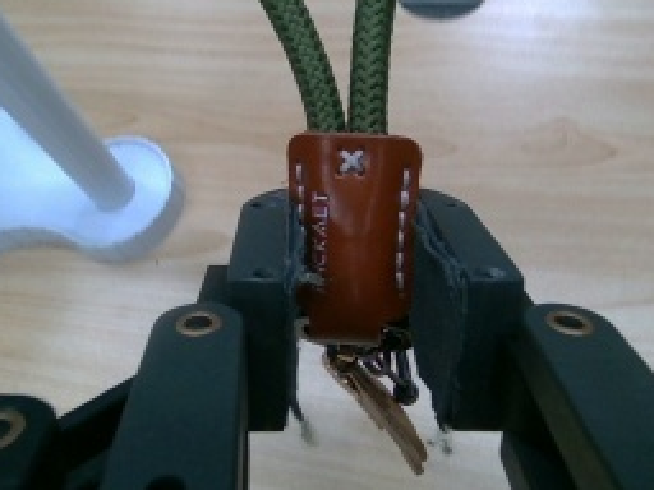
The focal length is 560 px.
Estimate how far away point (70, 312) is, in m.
0.244
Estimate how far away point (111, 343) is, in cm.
23.4
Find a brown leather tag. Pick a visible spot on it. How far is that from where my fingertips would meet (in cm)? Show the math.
Where the fingertips would meet: at (349, 238), depth ≈ 11.2 cm
Brown leather tag: at (353, 172), depth ≈ 8.2 cm
Forward = object depth - fingertip depth = 8.2 - 11.2 = -3.0 cm
Right of the fingertips ≈ -0.2 cm
Down from the fingertips ≈ -1.2 cm
Straight-line distance = √(forward² + right² + down²) = √((-3.0)² + (-0.2)² + (-1.2)²) = 3.2 cm
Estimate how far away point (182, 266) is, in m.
0.246
